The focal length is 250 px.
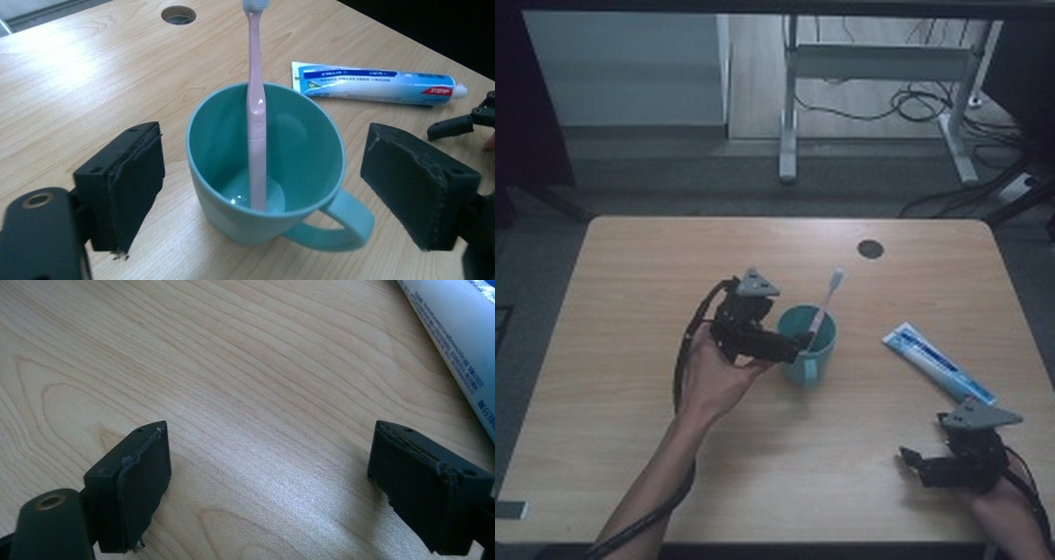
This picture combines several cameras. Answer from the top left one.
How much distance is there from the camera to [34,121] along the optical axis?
23.6 centimetres

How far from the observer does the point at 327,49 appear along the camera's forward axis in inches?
14.18

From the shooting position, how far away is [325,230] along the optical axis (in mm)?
172

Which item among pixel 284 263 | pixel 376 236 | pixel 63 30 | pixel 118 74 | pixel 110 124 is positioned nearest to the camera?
pixel 284 263

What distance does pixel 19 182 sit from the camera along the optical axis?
205mm

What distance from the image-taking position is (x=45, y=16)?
3.975ft

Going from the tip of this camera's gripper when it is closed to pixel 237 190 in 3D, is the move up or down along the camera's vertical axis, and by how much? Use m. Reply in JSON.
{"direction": "down", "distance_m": 0.038}

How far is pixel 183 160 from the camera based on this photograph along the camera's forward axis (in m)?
0.234

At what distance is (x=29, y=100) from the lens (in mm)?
249

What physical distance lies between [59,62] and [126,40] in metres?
0.079

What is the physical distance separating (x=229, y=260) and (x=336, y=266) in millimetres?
86

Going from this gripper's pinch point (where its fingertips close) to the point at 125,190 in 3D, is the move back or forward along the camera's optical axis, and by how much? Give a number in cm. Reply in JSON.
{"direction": "back", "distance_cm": 4.0}

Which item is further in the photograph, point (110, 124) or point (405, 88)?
point (405, 88)

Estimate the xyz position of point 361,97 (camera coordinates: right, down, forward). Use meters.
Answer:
(0.136, -0.050, 0.297)

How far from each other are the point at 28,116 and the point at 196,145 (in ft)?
0.652

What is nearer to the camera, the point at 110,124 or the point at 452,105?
the point at 110,124

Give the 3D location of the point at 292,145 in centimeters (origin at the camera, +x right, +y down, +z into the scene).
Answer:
(3.4, 0.4, 18.7)

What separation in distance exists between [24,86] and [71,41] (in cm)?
8.1

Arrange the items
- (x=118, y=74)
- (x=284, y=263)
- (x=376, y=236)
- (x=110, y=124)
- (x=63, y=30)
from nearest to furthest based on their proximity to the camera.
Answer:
(x=284, y=263)
(x=376, y=236)
(x=110, y=124)
(x=118, y=74)
(x=63, y=30)

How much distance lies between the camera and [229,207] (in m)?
0.114

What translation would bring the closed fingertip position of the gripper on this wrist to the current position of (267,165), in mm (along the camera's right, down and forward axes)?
(8, 16, 106)

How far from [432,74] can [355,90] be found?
9.8 centimetres

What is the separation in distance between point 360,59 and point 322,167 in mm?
264

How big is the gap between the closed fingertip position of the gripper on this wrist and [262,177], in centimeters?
5.5

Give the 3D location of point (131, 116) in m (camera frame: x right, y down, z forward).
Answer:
(-0.116, -0.024, 0.254)

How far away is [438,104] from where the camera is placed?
1.003ft

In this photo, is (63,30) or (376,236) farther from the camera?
(63,30)
